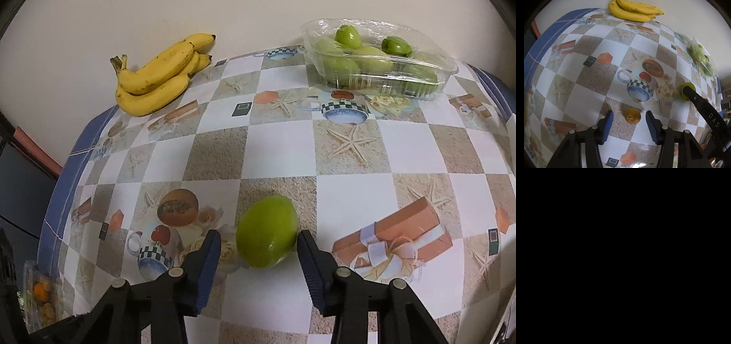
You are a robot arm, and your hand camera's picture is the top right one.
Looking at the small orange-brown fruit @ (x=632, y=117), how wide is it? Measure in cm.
It's about 2.6 cm across.
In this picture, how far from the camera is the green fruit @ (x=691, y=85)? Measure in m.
Roughly 0.138 m.
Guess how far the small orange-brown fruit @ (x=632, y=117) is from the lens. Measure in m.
Looks like 0.112 m.
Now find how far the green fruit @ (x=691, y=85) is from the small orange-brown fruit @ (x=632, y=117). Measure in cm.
14.7 cm
